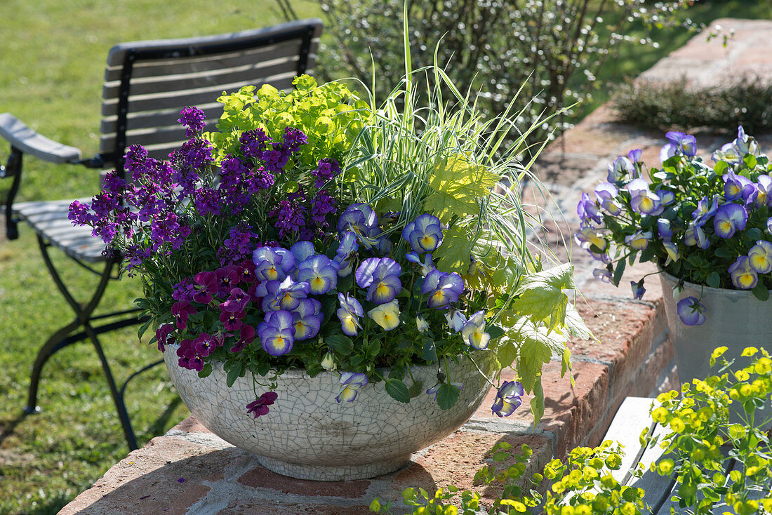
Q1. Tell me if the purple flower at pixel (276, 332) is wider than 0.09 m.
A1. Nope

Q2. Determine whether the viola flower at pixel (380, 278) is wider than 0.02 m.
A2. Yep

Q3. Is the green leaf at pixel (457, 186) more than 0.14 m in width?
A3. Nope

